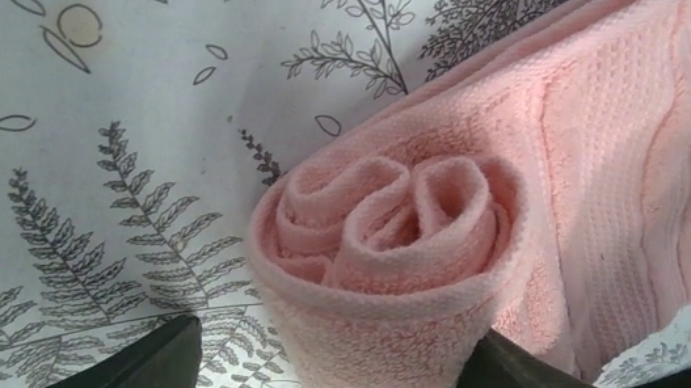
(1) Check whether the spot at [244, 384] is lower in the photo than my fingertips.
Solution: Yes.
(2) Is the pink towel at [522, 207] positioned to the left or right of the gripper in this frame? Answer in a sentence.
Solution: From the hand's current position, the pink towel is to the right.
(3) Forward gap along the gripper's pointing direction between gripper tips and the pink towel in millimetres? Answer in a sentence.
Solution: For the fingertips to be even with the pink towel, the arm must advance 9 millimetres.
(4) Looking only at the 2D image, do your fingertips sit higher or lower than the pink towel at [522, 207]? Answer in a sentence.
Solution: In the 2D image, the fingertips appear lower than the pink towel at [522, 207].
